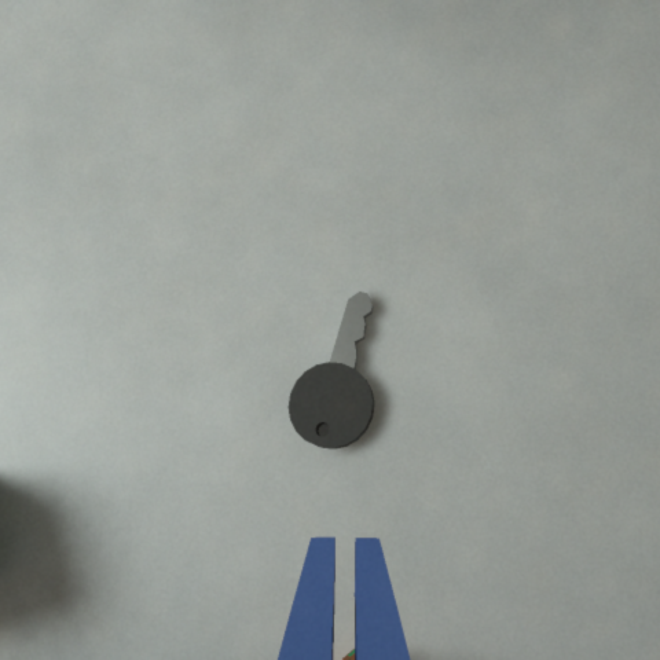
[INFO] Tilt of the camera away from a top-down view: 20°
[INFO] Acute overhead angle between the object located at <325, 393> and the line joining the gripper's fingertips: 90°
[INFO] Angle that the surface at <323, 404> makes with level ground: 0°
